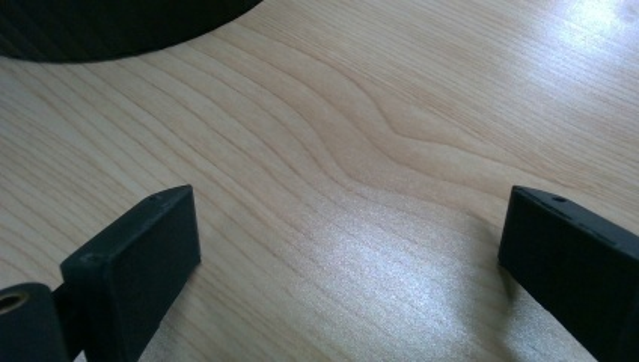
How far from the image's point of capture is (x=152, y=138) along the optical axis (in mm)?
118

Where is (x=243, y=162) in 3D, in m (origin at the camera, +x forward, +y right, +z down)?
(0.113, -0.026, -0.007)

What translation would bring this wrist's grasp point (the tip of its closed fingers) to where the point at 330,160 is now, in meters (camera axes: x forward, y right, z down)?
(0.001, -0.005, -0.016)

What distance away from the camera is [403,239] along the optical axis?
0.331 ft

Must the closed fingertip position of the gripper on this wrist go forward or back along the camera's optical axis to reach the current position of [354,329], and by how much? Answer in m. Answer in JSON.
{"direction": "back", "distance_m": 0.023}

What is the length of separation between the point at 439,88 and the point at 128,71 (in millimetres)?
125

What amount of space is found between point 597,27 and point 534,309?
0.13 meters

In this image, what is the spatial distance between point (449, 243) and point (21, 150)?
150mm

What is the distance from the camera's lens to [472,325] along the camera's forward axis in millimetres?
90

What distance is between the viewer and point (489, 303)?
0.09 metres

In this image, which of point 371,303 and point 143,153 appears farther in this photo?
point 143,153

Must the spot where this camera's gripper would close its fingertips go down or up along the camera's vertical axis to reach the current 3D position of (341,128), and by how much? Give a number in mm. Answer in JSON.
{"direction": "up", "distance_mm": 27}

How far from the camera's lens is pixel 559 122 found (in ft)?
0.40

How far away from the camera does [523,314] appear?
3.58 inches

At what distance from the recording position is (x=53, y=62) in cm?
13.5

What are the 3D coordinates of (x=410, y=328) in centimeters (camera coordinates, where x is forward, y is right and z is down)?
(9.0, 2.6, 4.0)

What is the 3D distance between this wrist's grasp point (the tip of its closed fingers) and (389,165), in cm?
2.1

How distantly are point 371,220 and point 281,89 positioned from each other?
2.46 inches

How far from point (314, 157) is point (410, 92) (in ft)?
0.16

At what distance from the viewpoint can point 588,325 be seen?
62mm

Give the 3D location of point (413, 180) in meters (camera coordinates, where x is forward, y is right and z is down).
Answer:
(0.110, 0.032, 0.000)

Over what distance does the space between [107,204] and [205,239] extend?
36 mm

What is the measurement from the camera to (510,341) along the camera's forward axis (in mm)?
88

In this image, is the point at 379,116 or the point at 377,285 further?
the point at 379,116

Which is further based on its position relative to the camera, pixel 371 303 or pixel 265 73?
pixel 265 73
